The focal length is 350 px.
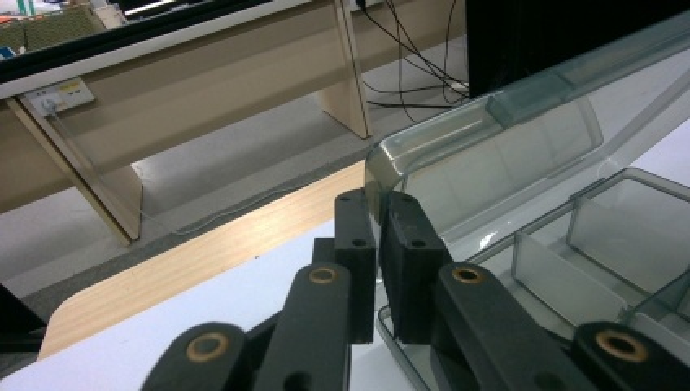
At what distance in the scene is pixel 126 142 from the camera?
1.334 m

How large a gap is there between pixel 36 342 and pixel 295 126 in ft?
4.936

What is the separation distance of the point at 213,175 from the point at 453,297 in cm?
191.8

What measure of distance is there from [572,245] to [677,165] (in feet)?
0.444

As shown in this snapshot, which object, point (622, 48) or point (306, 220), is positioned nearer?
point (622, 48)

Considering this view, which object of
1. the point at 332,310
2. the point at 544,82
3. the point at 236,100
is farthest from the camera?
the point at 236,100

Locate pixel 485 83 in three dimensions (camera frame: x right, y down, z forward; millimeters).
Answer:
(562, -436, 1384)

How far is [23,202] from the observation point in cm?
126.2

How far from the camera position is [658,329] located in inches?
5.80

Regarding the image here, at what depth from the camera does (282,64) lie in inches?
57.30

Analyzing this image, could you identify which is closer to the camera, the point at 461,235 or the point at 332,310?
the point at 332,310

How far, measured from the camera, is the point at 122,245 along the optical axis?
4.935 feet

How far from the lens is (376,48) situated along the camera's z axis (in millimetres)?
1575

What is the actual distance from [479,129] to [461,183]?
4.8 centimetres

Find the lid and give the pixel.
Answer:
[503, 139]

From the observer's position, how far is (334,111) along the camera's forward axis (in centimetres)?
204.3

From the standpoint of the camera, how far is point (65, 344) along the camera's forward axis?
0.294 metres

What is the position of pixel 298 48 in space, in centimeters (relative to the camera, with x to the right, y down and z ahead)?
(-18.4, -60.4, 145.3)
